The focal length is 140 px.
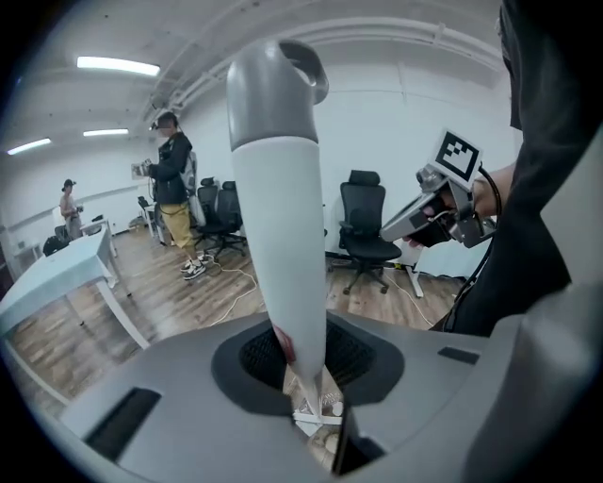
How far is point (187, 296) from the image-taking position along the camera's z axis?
1.100 metres

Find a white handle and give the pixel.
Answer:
(280,237)

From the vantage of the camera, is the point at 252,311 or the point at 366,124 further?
the point at 366,124

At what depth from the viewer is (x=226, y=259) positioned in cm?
182.1

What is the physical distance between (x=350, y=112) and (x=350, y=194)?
1.013 metres

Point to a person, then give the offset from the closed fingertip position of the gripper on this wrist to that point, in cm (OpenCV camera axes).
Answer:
[175,194], offset (-123.9, -49.5, 95.2)

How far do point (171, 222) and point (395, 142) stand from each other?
8.208 ft

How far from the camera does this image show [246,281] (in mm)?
1416

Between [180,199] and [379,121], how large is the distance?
226.5cm

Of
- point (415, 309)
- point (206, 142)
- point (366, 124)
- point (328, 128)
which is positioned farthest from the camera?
point (206, 142)

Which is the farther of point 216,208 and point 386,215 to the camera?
point 216,208

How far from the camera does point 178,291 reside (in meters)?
1.134

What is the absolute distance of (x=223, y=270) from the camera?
158.7cm

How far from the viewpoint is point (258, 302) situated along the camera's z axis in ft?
3.804

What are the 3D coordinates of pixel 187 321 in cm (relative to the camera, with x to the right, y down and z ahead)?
(-92.9, 64.3, 85.5)

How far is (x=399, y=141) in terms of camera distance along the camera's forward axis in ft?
3.966

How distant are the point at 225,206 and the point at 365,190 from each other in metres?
2.061

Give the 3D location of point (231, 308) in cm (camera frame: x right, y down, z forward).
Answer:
(-61.1, 57.0, 106.2)

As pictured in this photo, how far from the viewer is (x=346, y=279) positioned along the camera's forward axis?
58.70 inches
